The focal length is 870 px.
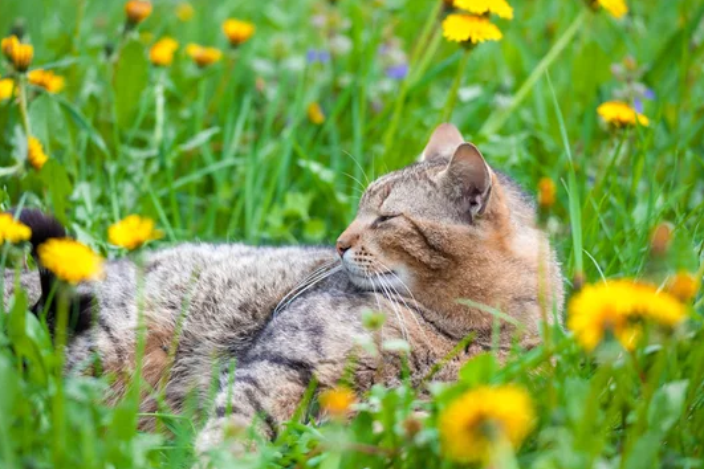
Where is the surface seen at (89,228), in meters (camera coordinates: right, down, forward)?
(-1.09, -0.02, 3.60)

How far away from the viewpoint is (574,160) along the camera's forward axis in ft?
13.6

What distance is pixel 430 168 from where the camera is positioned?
10.0 feet

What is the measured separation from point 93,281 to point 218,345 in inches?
20.2

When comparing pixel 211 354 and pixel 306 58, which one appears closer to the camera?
pixel 211 354

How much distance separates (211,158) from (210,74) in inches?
21.8

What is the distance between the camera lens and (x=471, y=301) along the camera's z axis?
2.76 metres

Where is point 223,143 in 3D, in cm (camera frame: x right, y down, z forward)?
(-64, -46, 437)

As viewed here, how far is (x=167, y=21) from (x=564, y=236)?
2.79 meters

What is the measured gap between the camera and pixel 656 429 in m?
1.92

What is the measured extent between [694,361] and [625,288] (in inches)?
20.0

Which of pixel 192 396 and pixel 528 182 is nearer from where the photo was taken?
pixel 192 396

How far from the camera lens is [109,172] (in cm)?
392

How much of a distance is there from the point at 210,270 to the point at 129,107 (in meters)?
1.19

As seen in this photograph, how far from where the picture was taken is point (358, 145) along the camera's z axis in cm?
424

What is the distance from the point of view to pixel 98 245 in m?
3.50

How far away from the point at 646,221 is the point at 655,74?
1423 mm

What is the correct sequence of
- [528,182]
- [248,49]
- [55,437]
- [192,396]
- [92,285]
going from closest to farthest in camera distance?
1. [55,437]
2. [192,396]
3. [92,285]
4. [528,182]
5. [248,49]

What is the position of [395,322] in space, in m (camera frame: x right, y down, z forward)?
(0.14, 0.28, 2.80)

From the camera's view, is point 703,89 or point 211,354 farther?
point 703,89

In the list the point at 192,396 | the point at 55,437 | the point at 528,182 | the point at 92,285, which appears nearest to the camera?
the point at 55,437

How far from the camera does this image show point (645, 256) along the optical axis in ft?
10.4

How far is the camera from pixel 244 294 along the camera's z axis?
128 inches
